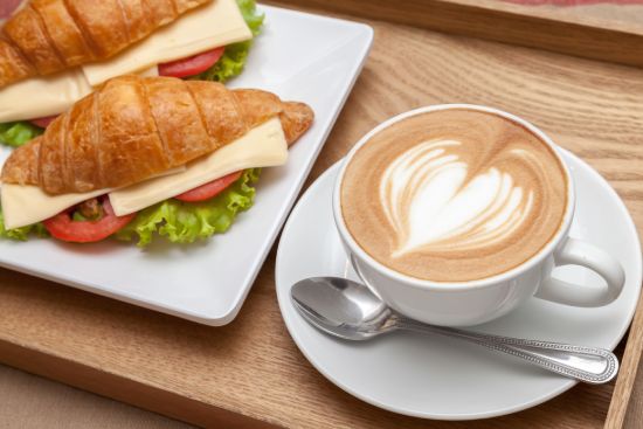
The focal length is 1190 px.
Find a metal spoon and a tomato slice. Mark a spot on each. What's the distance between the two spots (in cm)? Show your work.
Metal spoon: pixel (379, 319), depth: about 46.6 cm
Tomato slice: pixel (87, 227), depth: about 53.8 cm
Offset in the image plane: about 13.4 cm
Depth offset = 53.8 - 46.6 = 7.2 cm
Total distance = sqrt(offset in the image plane^2 + depth offset^2) = sqrt(13.4^2 + 7.2^2) = 15.2 cm
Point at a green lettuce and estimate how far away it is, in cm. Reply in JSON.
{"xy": [192, 215], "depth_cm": 53.6}
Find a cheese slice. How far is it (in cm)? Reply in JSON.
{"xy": [208, 167], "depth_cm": 54.6}
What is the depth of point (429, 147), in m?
0.46
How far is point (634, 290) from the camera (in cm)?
45.4
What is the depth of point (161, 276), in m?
0.52
